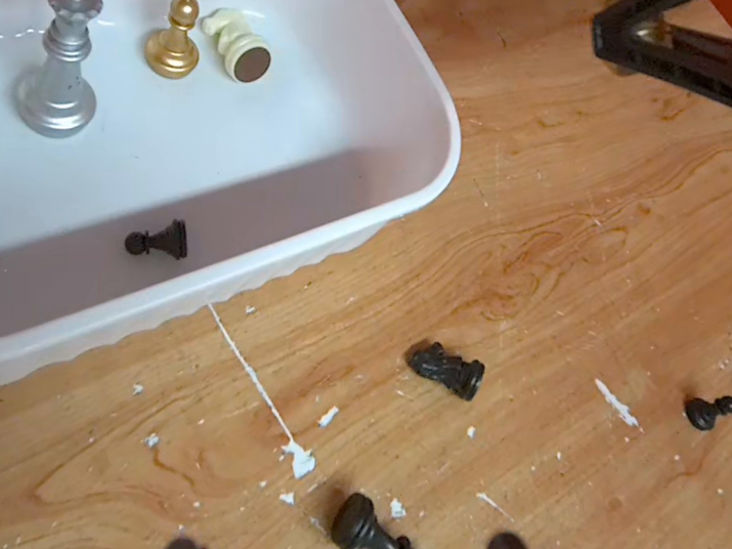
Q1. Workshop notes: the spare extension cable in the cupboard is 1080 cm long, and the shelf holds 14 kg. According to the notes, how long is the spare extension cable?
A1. 1080 cm

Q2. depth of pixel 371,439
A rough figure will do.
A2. 0.30 m

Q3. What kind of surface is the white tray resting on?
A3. A wood-grain surface

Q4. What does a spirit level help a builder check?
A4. It helps check whether a surface is perfectly horizontal or vertical.

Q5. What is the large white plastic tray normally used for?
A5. It is normally used for holding or carrying things.

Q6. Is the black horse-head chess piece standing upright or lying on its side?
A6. It is lying on its side.

